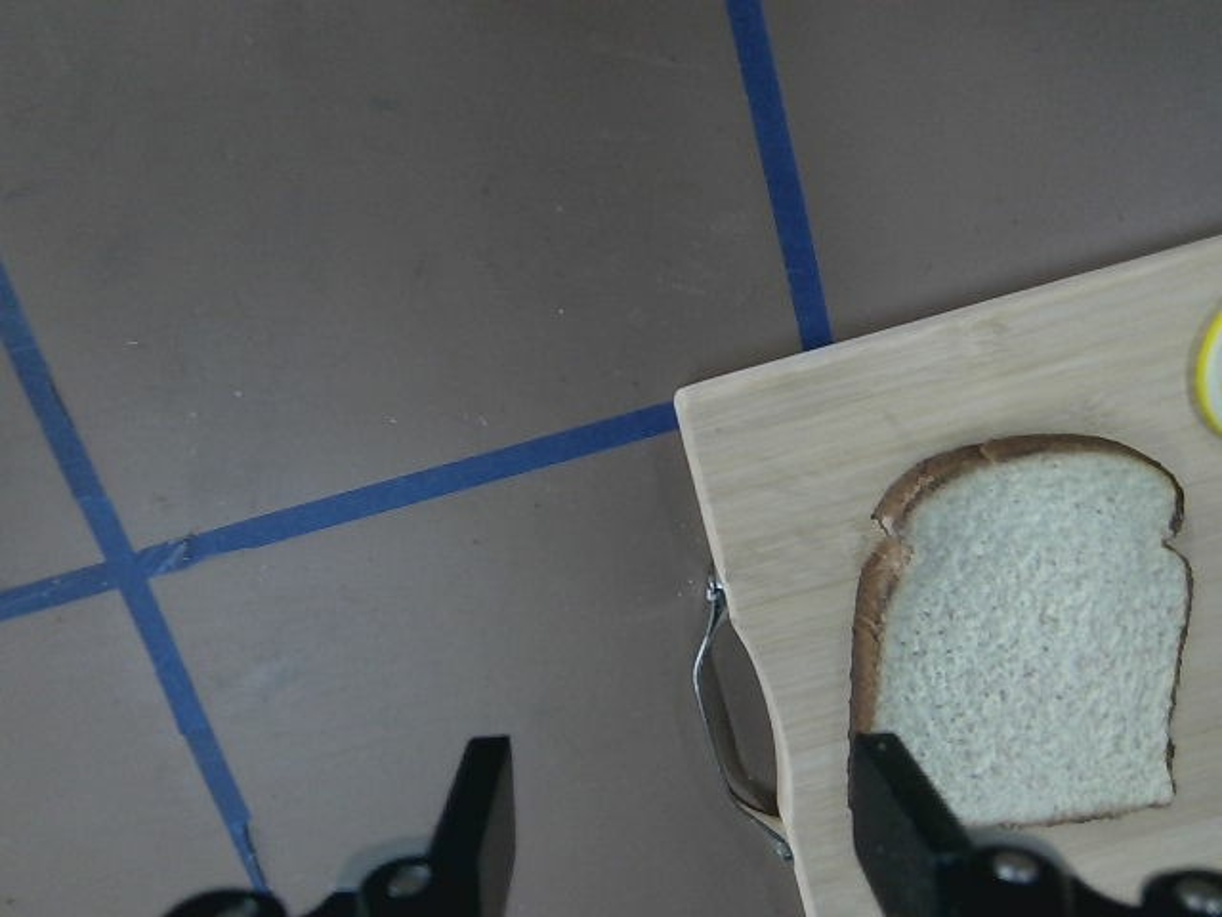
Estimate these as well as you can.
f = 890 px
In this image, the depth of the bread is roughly 28.3 centimeters.
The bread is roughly 10.8 centimeters across.
